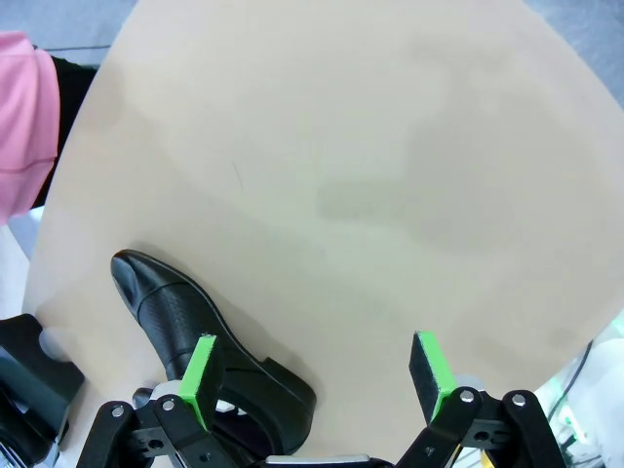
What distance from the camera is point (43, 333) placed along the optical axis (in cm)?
47.0

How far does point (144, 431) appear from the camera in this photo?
84mm

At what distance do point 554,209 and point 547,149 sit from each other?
0.05 metres

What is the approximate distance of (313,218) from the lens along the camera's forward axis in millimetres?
308

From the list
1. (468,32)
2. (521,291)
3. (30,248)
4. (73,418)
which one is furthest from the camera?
(30,248)

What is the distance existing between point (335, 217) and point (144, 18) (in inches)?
11.75

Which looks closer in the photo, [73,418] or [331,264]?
[331,264]

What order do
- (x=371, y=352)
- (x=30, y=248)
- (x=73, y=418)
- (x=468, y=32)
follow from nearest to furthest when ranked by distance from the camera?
(x=468, y=32)
(x=371, y=352)
(x=73, y=418)
(x=30, y=248)

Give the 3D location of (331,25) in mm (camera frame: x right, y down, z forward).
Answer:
(16, -183, 260)

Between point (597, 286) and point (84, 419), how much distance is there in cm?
81.3

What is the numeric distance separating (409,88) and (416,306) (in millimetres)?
187

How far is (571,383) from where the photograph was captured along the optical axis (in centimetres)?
38.7

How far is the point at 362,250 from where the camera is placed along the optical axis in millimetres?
304

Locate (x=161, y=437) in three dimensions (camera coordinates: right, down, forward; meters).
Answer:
(-0.044, 0.056, 0.085)

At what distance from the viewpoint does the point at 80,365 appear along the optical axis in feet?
1.53

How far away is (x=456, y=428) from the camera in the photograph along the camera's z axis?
81 mm

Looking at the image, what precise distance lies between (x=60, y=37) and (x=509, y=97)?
2131mm

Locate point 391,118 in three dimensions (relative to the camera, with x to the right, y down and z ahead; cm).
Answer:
(6.4, -10.0, 26.9)

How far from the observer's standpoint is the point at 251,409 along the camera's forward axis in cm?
27.5

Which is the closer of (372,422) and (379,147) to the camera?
(379,147)

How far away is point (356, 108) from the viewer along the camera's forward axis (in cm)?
27.5

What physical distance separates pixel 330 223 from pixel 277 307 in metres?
0.10

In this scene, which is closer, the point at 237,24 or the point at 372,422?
the point at 237,24
